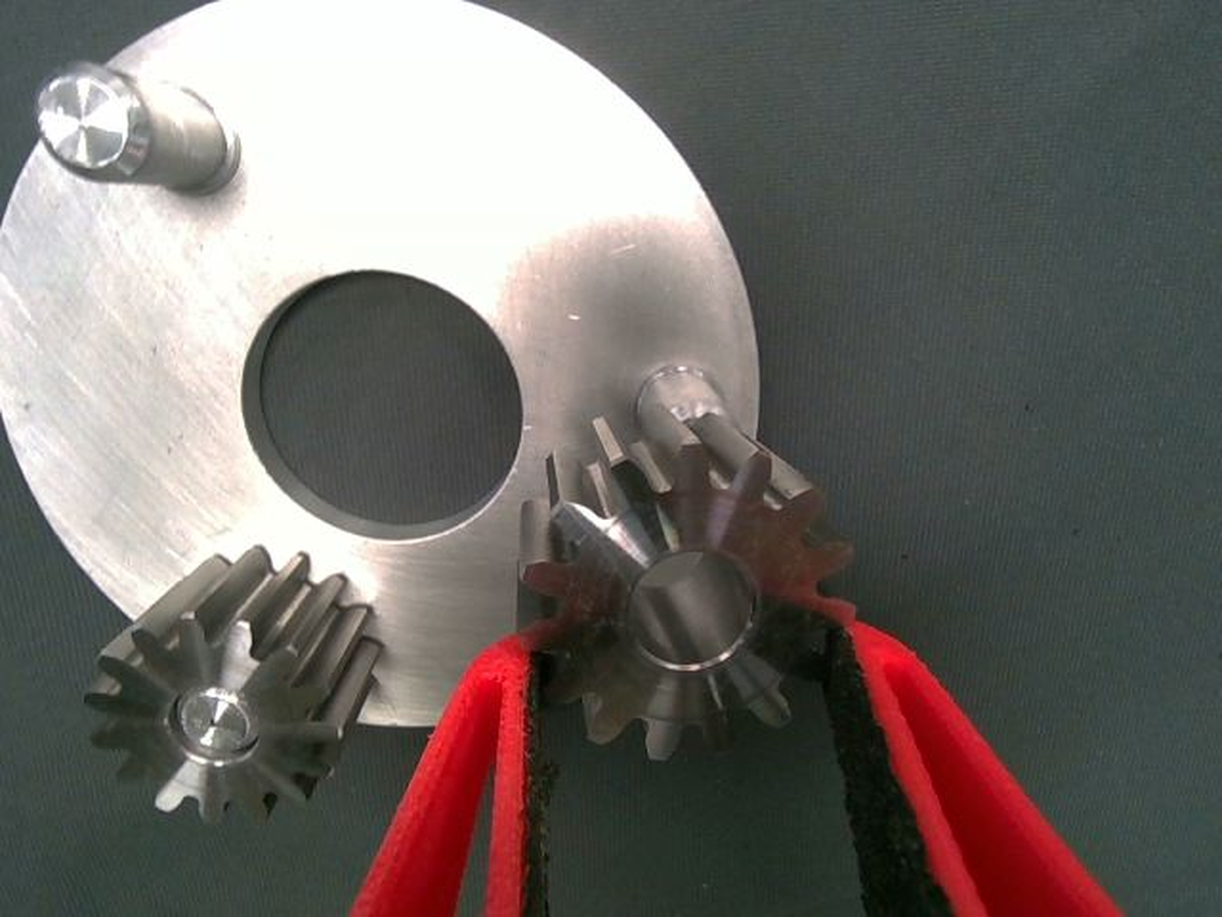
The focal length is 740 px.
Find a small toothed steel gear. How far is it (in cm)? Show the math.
Location: (231, 692)
Edges: (161, 598), (320, 776)
Span in pixels = √((320 − 161)² + (776 − 598)²) = 239 px
True span ≈ 3.9 cm
Depth = focal length × true span ÷ span in pixels = 740 × 3.9 ÷ 239 = 12.1 cm
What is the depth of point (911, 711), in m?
0.078
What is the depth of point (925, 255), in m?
0.130
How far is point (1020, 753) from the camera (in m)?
0.169
